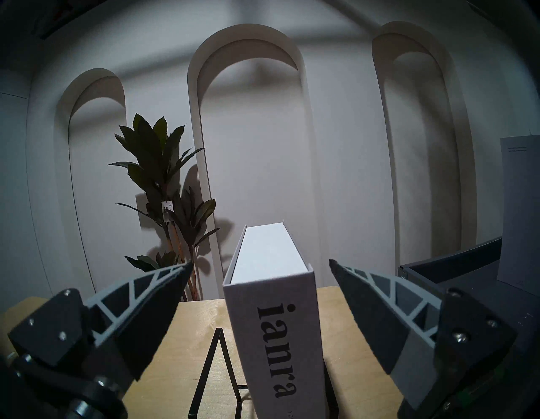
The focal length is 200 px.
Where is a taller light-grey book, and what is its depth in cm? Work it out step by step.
Location: (269, 285)
Edge pixels: (232, 327), (319, 319)
Size in pixels = sqrt((319 - 232)**2 + (327 - 319)**2) = 87 px
Actual size ~ 4.6 cm
Depth = focal length * actual size / size in pixels = 200 * 4.6 / 87 = 10.6 cm
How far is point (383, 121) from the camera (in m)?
1.299
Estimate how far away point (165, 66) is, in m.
1.285
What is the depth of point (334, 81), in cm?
128.2
